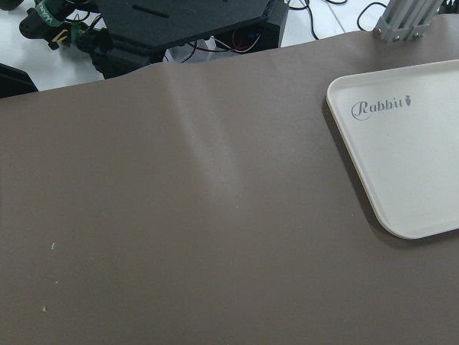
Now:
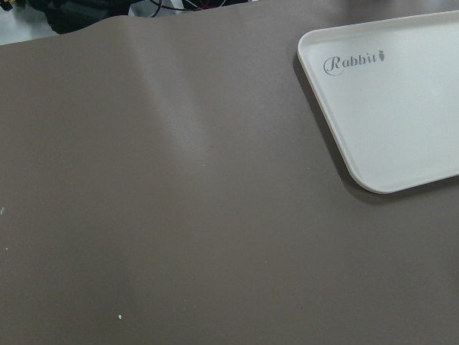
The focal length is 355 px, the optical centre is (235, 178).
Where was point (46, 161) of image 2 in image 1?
[93, 199]
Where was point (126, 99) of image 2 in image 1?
[165, 141]
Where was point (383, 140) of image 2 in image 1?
[409, 185]
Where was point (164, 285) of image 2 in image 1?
[199, 322]
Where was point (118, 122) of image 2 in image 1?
[158, 163]
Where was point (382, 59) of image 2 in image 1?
[408, 104]
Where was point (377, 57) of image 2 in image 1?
[403, 102]
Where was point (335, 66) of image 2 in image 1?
[363, 111]
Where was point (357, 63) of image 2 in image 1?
[384, 108]
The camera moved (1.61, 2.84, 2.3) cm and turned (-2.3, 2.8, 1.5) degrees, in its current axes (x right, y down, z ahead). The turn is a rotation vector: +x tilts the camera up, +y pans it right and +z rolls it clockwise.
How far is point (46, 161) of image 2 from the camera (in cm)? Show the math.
Match in image 1: (93, 199)
Lens distortion: small
Corrected for the turn = (93, 199) rotated by (2.3, -2.8, -1.5) degrees = (73, 189)
Parallax in y = 189 - 161 = 28 px
Pixels from centre = 189 - 178 = 11 px
Depth = (focal length * move down - pixels from centre * move ahead) / parallax = (355 * 2.84 - 11 * 2.3) / 28 = (1008.2 - 25.3) / 28 = 982.9 / 28 = 35.1 cm
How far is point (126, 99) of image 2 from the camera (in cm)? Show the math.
Match in image 1: (165, 141)
Lens distortion: small
Corrected for the turn = (165, 141) rotated by (2.3, -2.8, -1.5) degrees = (145, 128)
Parallax in y = 128 - 99 = 29 px
Pixels from centre = 128 - 178 = -50 px
Depth = (focal length * move down - pixels from centre * move ahead) / parallax = (355 * 2.84 - (-50) * 2.3) / 29 = (1008.2 - (-115)) / 29 = 1123.2 / 29 = 38.7 cm
